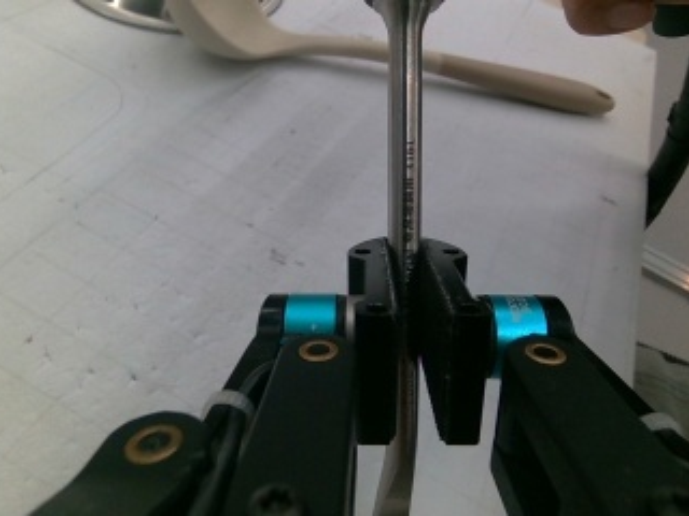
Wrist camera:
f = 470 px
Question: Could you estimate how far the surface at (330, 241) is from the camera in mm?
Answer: roughly 217 mm

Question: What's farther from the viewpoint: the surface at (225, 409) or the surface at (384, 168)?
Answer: the surface at (384, 168)

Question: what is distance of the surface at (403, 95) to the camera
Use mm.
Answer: roughly 110 mm

